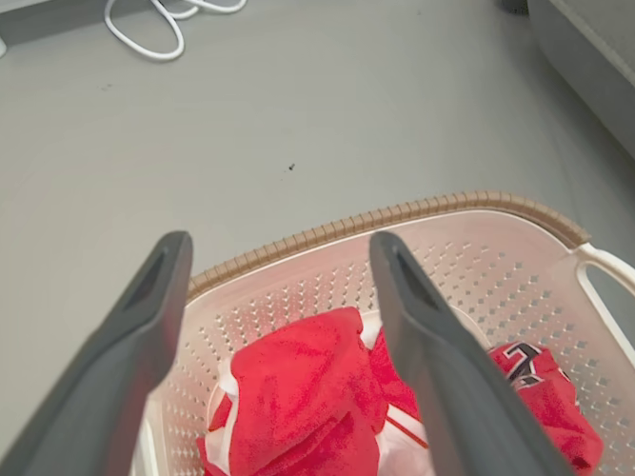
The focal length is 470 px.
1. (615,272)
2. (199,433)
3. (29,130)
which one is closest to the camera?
(615,272)

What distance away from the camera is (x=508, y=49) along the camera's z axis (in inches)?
22.96

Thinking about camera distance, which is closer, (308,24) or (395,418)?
(395,418)

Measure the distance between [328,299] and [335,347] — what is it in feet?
0.24

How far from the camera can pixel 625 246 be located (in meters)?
0.46

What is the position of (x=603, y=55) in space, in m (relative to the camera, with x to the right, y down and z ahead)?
(0.260, -0.166, 0.418)

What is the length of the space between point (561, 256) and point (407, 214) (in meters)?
0.10

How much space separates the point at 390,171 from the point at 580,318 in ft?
0.79

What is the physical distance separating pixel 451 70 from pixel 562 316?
355 mm

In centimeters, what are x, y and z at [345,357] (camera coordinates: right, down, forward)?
(1.6, 6.9, 27.1)

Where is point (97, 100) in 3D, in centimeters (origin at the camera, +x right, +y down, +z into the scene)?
(-25.6, -16.0, 51.7)

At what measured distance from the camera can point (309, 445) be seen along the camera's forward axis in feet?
0.86

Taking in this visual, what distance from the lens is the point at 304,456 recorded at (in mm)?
263

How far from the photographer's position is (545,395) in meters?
0.27

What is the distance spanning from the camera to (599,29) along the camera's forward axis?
41.4cm

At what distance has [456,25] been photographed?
0.60 meters

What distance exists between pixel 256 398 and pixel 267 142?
0.31 m

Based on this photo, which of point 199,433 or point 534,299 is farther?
point 534,299

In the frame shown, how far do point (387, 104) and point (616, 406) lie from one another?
367mm

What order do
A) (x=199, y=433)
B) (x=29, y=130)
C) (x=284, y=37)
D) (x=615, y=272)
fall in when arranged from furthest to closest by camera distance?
1. (x=284, y=37)
2. (x=29, y=130)
3. (x=199, y=433)
4. (x=615, y=272)

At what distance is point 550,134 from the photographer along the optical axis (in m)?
0.52

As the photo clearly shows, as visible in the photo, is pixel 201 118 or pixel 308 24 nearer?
pixel 201 118

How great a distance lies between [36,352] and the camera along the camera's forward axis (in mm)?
390
